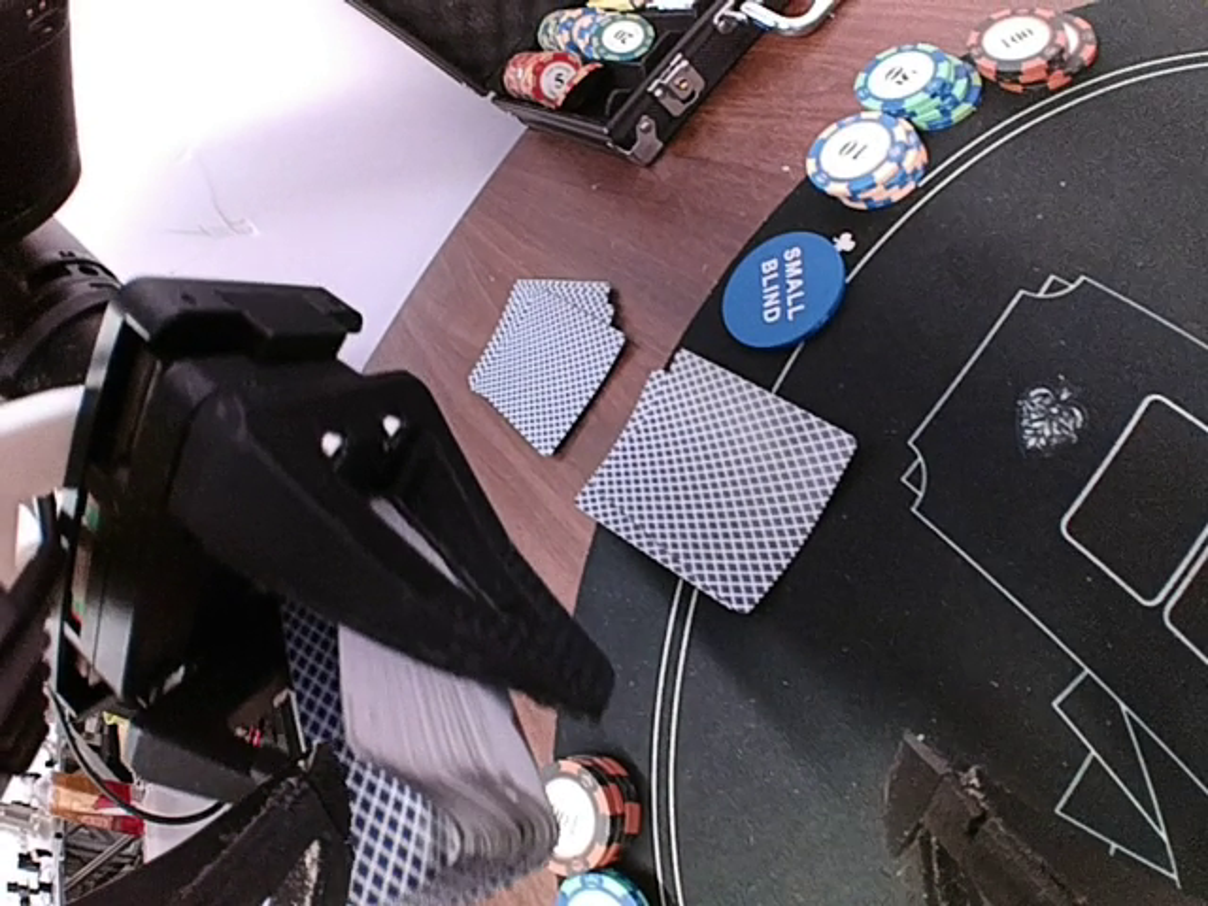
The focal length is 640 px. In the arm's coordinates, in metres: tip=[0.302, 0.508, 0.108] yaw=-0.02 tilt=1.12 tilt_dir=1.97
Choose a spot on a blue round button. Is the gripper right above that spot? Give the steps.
Blue round button: pixel (786, 287)
Spot straight below the gripper: (623, 790)
Error right in the image: about 0.015 m
Error up in the image: about 0.158 m
Image right, in the arm's axes = (cos(yaw), sin(yaw)) = (cos(-0.02), sin(-0.02)) = (1.000, -0.020)
Image up, in the arm's axes = (-sin(yaw), cos(yaw)) = (0.020, 1.000)
Move = error right * image right + error up * image up = 0.015 * (1.000, -0.020) + 0.158 * (0.020, 1.000) = (0.018, 0.158) m
Target = tip + move = (0.302, 0.508) + (0.018, 0.158) = (0.320, 0.666) m
Distance to move = sqrt(0.018^2 + 0.158^2) = 0.159 m
Lined up (within 0.02 m)? 0.159 >= 0.02, so no
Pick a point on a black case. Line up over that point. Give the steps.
Black case: pixel (648, 99)
Spot straight below the gripper: (623, 790)
Error right in the image: about -0.016 m (as if seen from straight overhead; perspective puts the point's pixel right of the landing spot)
Error up in the image: about 0.299 m
Image right, in the arm's axes = (cos(yaw), sin(yaw)) = (cos(-0.02), sin(-0.02)) = (1.000, -0.020)
Image up, in the arm's axes = (-sin(yaw), cos(yaw)) = (0.020, 1.000)
Move = error right * image right + error up * image up = -0.016 * (1.000, -0.020) + 0.299 * (0.020, 1.000) = (-0.010, 0.299) m
Target = tip + move = (0.302, 0.508) + (-0.010, 0.299) = (0.292, 0.807) m
Distance to move = sqrt((-0.010)^2 + 0.299^2) = 0.299 m
Lined up already (within 0.02 m)? 0.299 >= 0.02, so no
